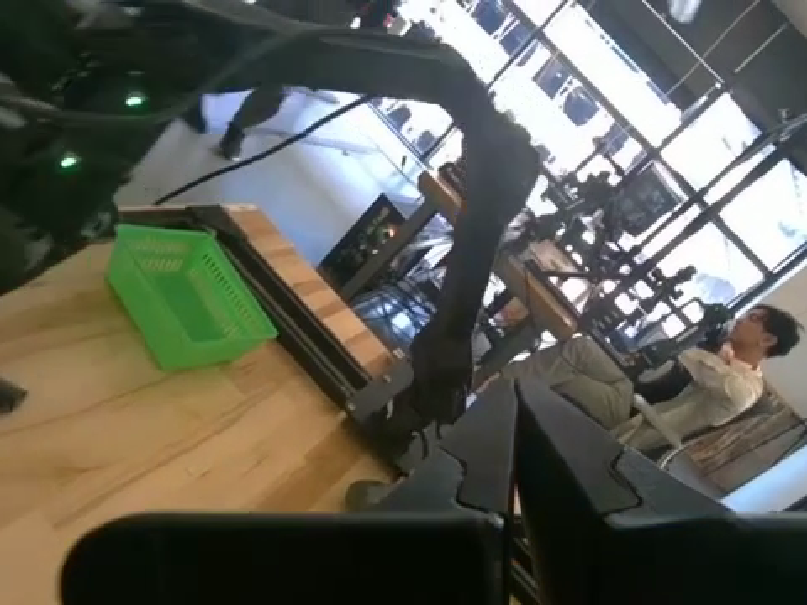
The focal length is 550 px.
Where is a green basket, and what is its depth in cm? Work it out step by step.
Pixel: (195, 313)
Edge pixels: (145, 227), (224, 360)
Apparent size = sqrt((224 - 145)^2 + (360 - 227)^2) = 155 px
Actual size: about 15.5 cm
Distance from the camera = focal length * actual size / apparent size = 550 * 15.5 / 155 = 55.0 cm
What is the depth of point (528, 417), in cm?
8.6
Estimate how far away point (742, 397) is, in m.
2.03
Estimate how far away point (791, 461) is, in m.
4.09
